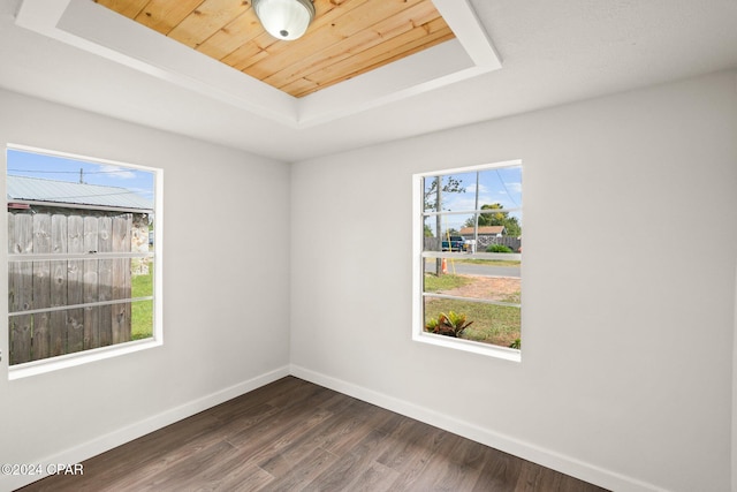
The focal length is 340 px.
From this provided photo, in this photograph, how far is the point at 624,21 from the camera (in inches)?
55.1

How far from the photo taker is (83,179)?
2500 mm

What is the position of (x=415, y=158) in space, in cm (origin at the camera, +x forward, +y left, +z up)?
(292, -40, 75)

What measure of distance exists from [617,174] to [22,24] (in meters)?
3.06

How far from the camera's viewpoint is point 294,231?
12.6ft

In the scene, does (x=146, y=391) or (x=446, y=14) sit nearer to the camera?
(x=446, y=14)

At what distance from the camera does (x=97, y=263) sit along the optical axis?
8.48 feet

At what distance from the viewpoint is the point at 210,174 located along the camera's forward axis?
310 cm

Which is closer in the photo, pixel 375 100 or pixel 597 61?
pixel 597 61

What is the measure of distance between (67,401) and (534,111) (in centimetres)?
373

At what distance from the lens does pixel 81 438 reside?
92.0 inches

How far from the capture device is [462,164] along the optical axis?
2.67 meters

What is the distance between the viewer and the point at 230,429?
2.75m

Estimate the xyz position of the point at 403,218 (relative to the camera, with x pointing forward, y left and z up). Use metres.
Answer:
(3.01, -0.31, 0.24)

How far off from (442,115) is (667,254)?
1598 mm

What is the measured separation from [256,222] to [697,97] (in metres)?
3.43

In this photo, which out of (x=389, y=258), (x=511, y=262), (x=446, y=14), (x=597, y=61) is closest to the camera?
(x=446, y=14)

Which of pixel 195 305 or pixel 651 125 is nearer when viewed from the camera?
pixel 651 125

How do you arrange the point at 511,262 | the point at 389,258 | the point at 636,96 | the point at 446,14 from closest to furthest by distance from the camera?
the point at 446,14 → the point at 636,96 → the point at 511,262 → the point at 389,258

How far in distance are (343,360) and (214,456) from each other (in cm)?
136

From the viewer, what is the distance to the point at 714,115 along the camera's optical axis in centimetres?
183

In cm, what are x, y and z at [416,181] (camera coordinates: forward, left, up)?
(298, -42, 56)

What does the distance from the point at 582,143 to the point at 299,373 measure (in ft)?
11.0
